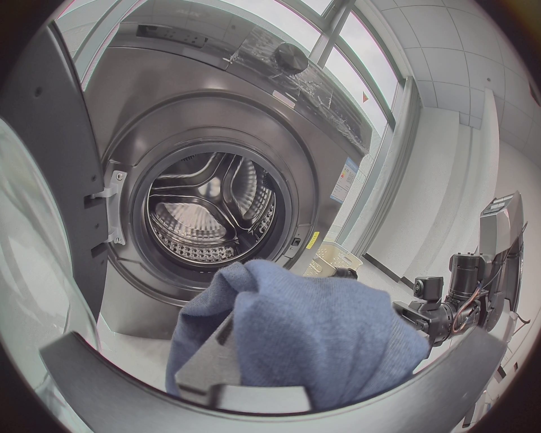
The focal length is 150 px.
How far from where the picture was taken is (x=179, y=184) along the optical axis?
0.45 m

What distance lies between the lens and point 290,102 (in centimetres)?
20.7

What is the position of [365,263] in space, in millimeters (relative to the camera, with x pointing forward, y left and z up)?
(1858, -1399, -699)

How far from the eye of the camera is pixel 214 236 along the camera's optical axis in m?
0.58

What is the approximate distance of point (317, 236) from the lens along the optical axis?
1.272 ft

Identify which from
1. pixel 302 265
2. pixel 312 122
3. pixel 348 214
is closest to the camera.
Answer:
pixel 312 122

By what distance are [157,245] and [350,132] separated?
503 mm

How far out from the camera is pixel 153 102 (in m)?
0.14

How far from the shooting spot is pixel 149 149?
165 millimetres

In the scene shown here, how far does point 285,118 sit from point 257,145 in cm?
6.8

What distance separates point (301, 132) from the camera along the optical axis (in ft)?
0.80

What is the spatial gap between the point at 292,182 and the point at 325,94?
7.50 inches

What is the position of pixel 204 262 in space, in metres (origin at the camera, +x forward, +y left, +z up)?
(0.369, 0.177, -0.125)

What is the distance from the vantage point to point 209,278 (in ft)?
1.07

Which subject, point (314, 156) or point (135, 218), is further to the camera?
point (314, 156)

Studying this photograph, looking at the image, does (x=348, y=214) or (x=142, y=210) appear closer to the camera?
(x=142, y=210)

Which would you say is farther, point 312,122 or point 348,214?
point 348,214

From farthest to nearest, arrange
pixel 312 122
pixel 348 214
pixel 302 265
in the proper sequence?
pixel 348 214, pixel 302 265, pixel 312 122

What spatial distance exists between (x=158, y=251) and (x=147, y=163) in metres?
0.20

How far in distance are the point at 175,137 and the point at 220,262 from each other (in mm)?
319

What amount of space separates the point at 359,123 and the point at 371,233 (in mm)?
1943

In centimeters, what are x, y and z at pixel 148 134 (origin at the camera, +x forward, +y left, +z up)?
(15.5, 17.5, 11.7)

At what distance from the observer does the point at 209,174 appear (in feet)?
1.54
